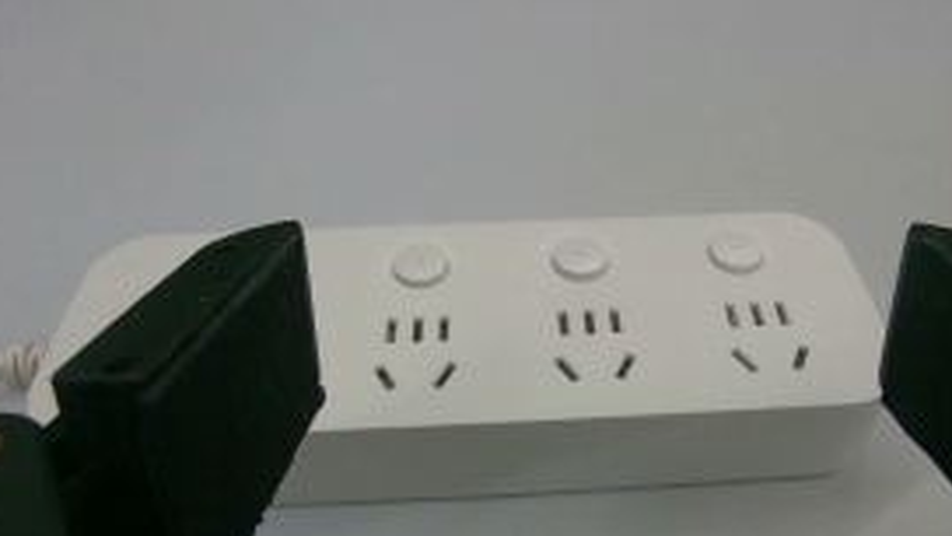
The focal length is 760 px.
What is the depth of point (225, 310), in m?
0.082
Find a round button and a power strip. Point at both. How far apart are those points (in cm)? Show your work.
Round button: at (421, 264), depth ~ 20.2 cm
Power strip: at (579, 355), depth ~ 18.3 cm
Gap in the image plane ~ 4.7 cm
Depth gap = 20.2 - 18.3 = 1.9 cm
Distance = sqrt(gap in the image plane**2 + depth gap**2) = sqrt(4.7**2 + 1.9**2) = 5.1 cm
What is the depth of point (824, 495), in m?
0.190
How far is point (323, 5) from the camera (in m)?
0.380
